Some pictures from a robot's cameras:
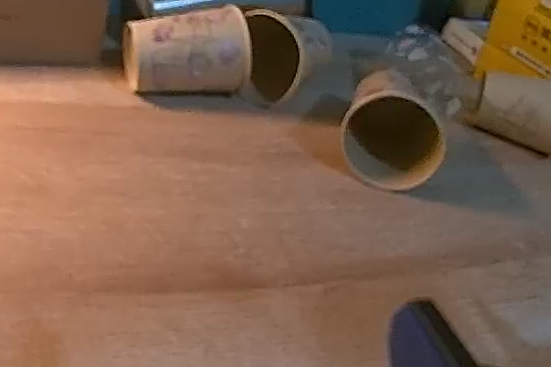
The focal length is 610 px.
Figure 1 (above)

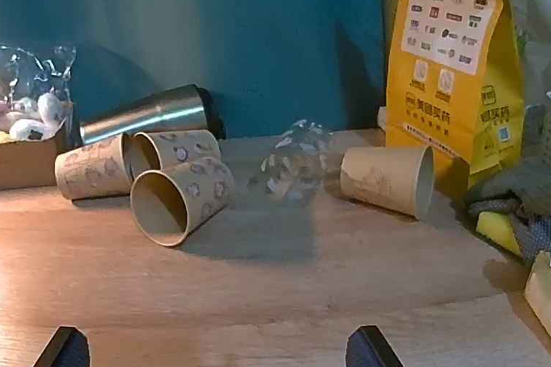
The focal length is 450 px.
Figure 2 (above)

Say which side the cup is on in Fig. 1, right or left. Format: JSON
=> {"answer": "left"}
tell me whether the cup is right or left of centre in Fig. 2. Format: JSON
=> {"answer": "left"}
